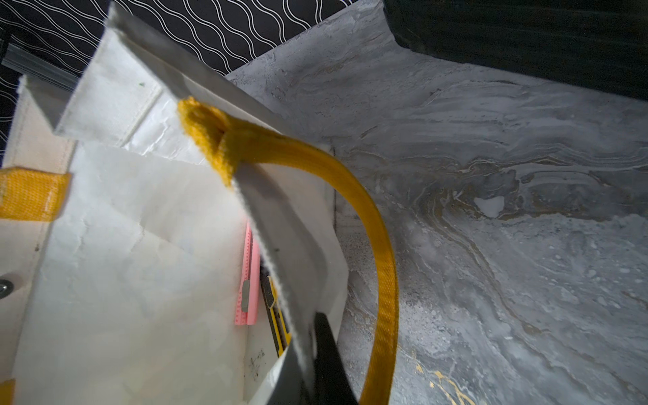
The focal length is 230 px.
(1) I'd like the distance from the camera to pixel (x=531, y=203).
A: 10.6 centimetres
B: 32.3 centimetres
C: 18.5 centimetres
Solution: C: 18.5 centimetres
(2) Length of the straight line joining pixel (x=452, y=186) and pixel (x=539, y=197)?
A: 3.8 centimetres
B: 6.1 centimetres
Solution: B: 6.1 centimetres
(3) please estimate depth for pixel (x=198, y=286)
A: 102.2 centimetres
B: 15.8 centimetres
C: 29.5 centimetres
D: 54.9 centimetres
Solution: C: 29.5 centimetres
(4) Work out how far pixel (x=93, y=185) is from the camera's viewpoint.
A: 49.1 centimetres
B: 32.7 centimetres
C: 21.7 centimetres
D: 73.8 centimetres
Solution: C: 21.7 centimetres
